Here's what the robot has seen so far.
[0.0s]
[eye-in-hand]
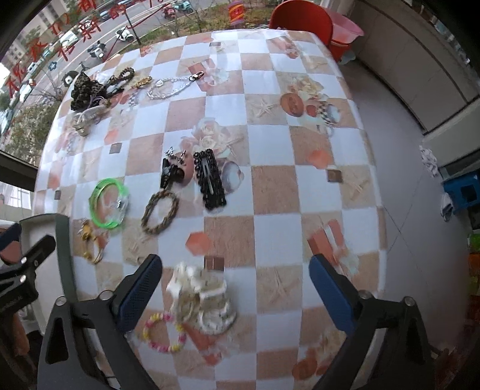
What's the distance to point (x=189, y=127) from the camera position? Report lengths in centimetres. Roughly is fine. 26
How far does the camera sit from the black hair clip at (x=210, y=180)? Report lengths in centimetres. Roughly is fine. 24
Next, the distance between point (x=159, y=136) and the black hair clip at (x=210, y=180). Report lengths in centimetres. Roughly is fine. 12
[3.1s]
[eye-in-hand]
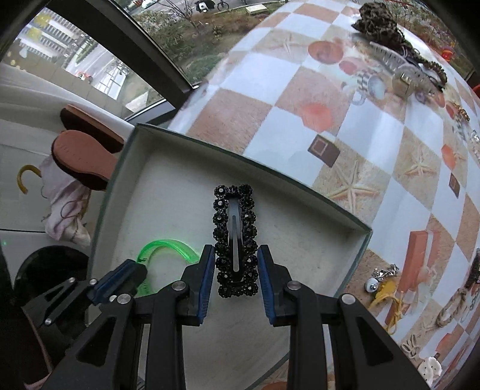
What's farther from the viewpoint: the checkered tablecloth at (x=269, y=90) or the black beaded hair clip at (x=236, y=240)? checkered tablecloth
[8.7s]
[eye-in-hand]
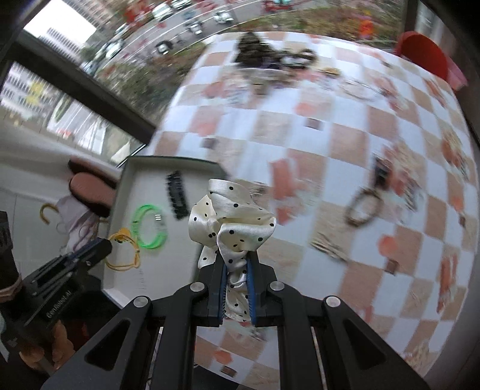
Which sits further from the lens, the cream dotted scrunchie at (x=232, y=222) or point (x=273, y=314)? cream dotted scrunchie at (x=232, y=222)
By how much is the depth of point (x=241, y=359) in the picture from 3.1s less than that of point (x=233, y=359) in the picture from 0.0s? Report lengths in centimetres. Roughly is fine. 7
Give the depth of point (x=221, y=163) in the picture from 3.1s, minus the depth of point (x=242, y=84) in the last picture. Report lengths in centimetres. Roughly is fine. -17
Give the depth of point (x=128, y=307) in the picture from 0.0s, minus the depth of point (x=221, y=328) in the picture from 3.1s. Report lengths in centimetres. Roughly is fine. -8
